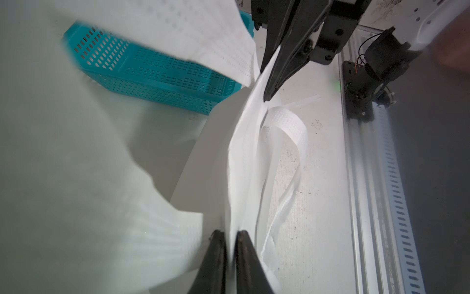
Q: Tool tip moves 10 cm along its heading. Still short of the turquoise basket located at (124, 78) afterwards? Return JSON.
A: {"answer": true}
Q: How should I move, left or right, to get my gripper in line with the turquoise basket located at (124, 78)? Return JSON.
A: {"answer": "left"}
